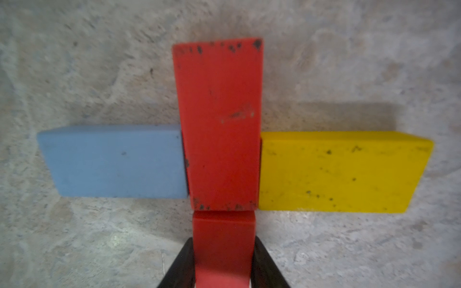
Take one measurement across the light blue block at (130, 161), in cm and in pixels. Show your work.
Real span ≈ 6.0 cm
Opposite edges: (45, 161), (183, 161)
Apparent span = 183 − 45 = 138 px
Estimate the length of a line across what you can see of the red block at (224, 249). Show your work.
Real span ≈ 2.9 cm
Opposite edges: (193, 249), (253, 249)
Apparent span = 253 − 193 = 60 px
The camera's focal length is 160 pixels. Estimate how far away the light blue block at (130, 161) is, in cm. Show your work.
Depth = focal length × real span ÷ apparent span = 160 × 6.0 ÷ 138 = 7.0 cm
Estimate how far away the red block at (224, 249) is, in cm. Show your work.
Depth = focal length × real span ÷ apparent span = 160 × 2.9 ÷ 60 = 7.7 cm
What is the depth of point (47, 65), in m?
0.07
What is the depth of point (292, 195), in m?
0.07
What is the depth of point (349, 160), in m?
0.06
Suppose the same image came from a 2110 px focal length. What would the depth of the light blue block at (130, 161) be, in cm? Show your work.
Depth = focal length × real span ÷ apparent span = 2110 × 6.0 ÷ 138 = 91.7 cm
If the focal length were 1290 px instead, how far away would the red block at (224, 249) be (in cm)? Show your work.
Depth = focal length × real span ÷ apparent span = 1290 × 2.9 ÷ 60 = 62.4 cm
